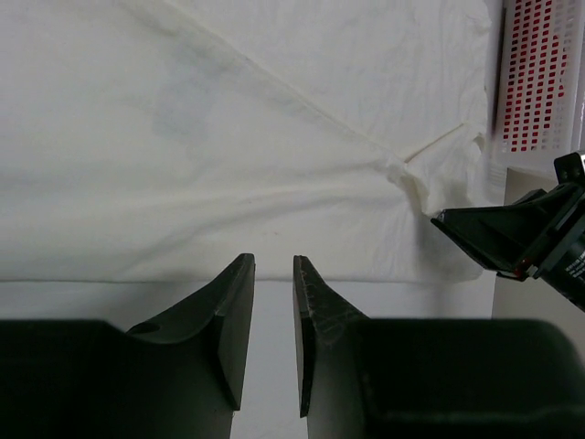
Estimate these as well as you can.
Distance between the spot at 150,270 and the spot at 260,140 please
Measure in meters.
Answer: Around 0.095m.
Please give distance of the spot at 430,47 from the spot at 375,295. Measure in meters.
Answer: Around 0.265m.
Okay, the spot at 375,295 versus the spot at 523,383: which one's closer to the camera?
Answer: The spot at 523,383.
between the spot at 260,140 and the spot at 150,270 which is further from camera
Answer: The spot at 260,140.
